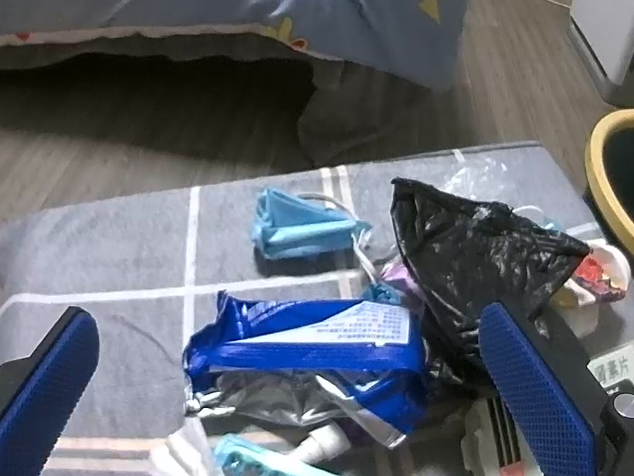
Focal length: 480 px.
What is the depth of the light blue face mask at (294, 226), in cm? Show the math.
Actual size ≈ 7.9 cm
Edges: (254, 221), (361, 236)
Apparent size = √((361 - 254)² + (236 - 221)²) = 108 px
Depth = focal length × actual size / apparent size = 480 × 7.9 / 108 = 35.1 cm
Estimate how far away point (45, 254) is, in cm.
35.9
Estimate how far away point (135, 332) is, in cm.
31.6
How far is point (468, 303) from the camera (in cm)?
23.1
